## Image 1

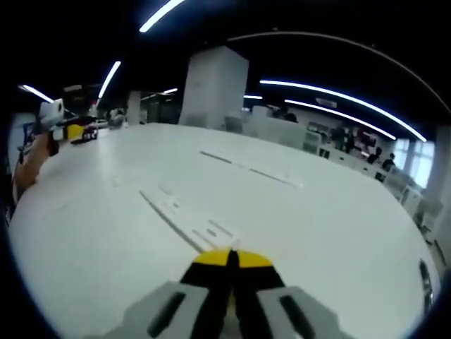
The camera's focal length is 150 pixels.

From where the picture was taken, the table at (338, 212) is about 20.4 cm away.
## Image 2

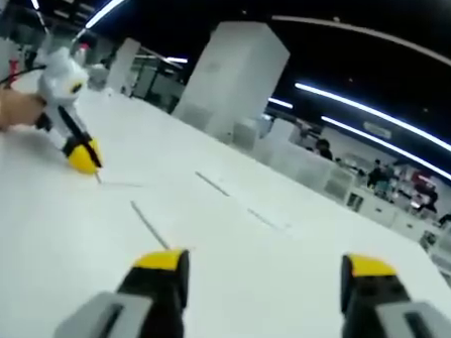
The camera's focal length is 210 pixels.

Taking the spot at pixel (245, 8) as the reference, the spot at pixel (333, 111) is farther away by 105.0 cm.
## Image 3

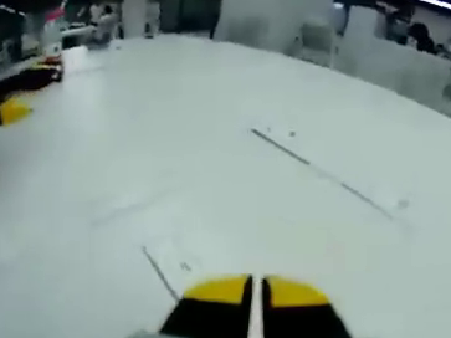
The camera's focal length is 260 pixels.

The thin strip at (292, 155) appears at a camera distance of 34.1 cm.
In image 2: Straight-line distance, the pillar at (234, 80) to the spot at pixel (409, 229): 285.6 cm.
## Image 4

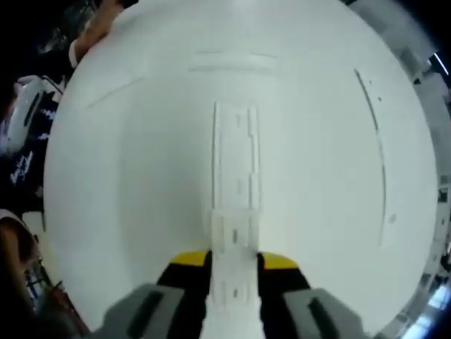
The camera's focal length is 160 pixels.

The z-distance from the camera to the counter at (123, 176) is 12.4 cm.
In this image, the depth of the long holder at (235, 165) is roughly 12.5 cm.
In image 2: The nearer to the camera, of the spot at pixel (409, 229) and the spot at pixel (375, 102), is the spot at pixel (409, 229).
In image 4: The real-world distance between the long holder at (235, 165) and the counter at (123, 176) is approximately 10.6 cm.
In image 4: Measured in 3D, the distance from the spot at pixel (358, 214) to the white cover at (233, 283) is 15.1 cm.
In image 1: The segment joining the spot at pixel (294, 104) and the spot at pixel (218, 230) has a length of 476.9 cm.
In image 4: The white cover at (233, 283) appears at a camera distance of 10.7 cm.
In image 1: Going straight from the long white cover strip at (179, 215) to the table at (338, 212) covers 25.2 cm.
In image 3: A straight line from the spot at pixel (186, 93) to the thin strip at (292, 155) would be 28.3 cm long.
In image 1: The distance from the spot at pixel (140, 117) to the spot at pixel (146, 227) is 545.3 cm.
